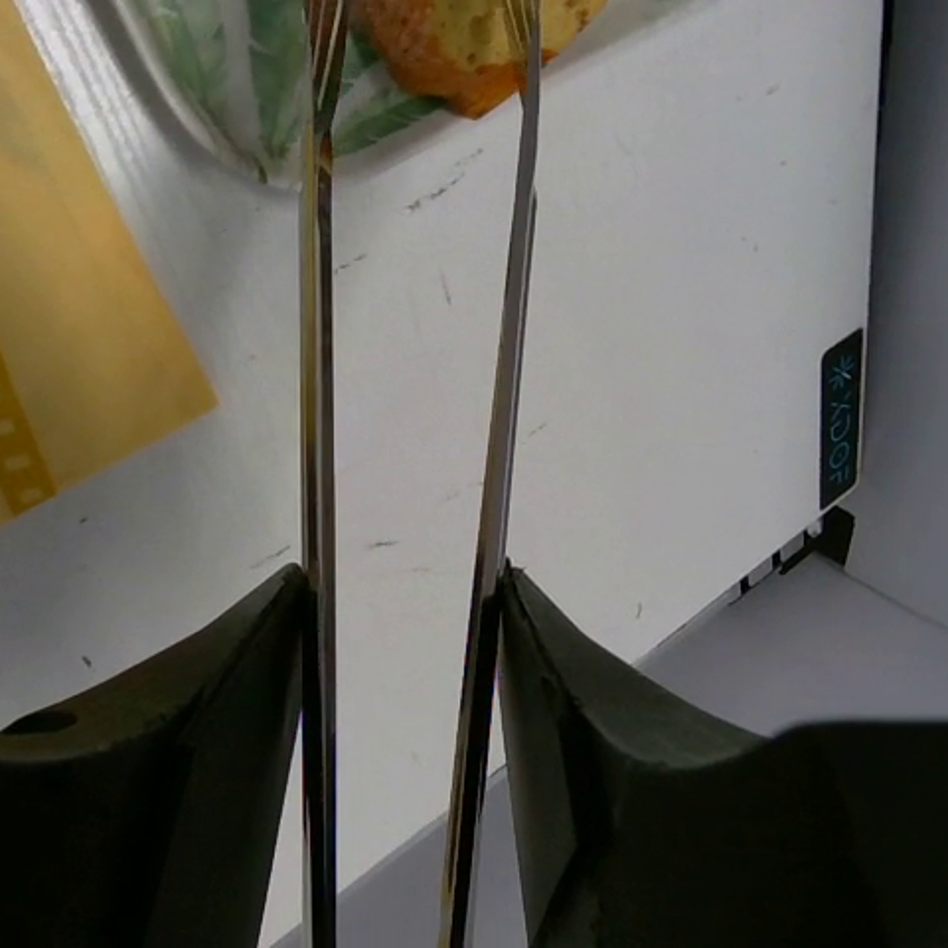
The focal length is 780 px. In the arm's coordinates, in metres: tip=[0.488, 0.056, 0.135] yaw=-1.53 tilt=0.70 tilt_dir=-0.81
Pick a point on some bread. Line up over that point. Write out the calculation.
Bread: at (447, 50)
Where the gripper would land: (209, 397)
Offset right in the image ≈ 0.061 m
Offset up in the image ≈ 0.096 m
Image right, in the arm's axes = (cos(yaw), sin(yaw)) = (cos(-1.53), sin(-1.53)) = (0.041, -0.999)
Image up, in the arm's axes = (-sin(yaw), cos(yaw)) = (0.999, 0.041)
Move = offset right × image right + offset up × image up = 0.061 × (0.041, -0.999) + 0.096 × (0.999, 0.041) = (0.098, -0.057) m
Goal = tip + move = (0.488, 0.056) + (0.098, -0.057) = (0.586, -0.001) m
Distance to move = √(0.098² + (-0.057)²) = 0.113 m
Lined up before the move (within 0.02 m)? 0.113 ≥ 0.02, so no
